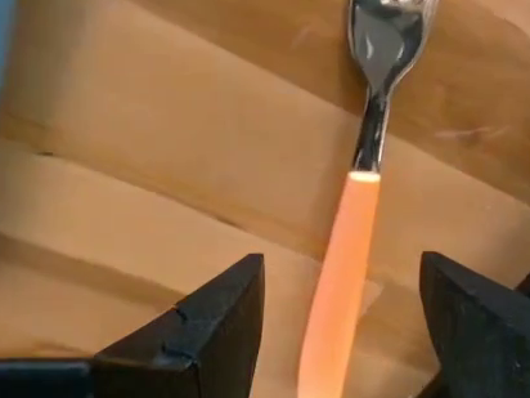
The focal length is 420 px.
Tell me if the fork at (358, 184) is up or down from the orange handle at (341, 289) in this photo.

up

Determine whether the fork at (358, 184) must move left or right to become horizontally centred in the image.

left

